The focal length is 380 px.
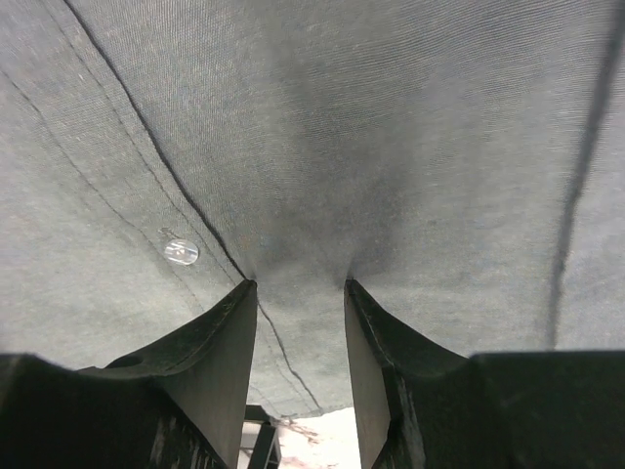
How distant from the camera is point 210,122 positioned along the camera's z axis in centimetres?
10.0

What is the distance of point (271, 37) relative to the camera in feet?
0.276

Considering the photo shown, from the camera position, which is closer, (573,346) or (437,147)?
(437,147)

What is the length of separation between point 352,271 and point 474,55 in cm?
7.8

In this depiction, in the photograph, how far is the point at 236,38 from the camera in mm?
85

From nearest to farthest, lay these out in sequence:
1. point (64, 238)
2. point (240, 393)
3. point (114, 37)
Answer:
point (114, 37)
point (240, 393)
point (64, 238)

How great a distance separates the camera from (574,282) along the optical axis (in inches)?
5.12

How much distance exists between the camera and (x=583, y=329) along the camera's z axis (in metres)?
0.144

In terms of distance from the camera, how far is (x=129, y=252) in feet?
0.462

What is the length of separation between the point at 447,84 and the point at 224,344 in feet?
0.265

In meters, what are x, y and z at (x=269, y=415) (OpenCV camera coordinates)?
(-0.031, 0.119, 0.253)

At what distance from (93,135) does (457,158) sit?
3.93 inches

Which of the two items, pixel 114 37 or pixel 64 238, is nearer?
pixel 114 37

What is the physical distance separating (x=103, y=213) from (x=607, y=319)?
0.183 metres

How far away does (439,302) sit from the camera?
0.146 meters

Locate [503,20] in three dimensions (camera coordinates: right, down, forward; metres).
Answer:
(0.039, -0.045, 0.079)

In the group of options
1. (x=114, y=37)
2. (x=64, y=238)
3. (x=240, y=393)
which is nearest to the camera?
(x=114, y=37)

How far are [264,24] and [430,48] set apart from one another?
37 millimetres

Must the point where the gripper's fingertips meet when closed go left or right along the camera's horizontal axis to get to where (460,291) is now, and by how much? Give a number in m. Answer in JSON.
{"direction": "right", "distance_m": 0.059}

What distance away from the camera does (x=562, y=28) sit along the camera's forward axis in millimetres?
79

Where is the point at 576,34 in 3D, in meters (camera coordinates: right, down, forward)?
(0.055, -0.042, 0.080)

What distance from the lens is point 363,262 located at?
5.27 inches

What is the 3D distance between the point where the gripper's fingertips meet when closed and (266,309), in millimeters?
21

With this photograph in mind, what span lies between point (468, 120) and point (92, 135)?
0.329 ft

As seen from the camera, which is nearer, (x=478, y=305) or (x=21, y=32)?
(x=21, y=32)

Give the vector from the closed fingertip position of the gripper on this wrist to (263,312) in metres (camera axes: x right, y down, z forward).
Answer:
(-0.016, 0.012, 0.013)

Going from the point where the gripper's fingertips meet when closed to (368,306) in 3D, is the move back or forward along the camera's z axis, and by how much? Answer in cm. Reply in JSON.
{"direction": "back", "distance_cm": 3.8}
